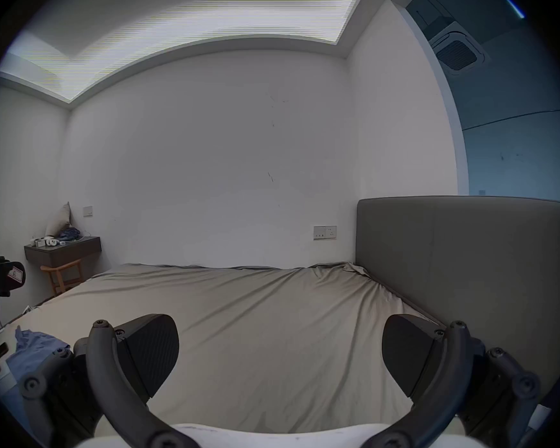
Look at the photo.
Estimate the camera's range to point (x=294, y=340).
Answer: 54 cm.
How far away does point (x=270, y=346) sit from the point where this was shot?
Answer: 51 cm.
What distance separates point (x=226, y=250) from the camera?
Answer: 127 cm.
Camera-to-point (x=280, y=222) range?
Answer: 128 cm.
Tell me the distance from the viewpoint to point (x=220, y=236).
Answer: 125 cm.
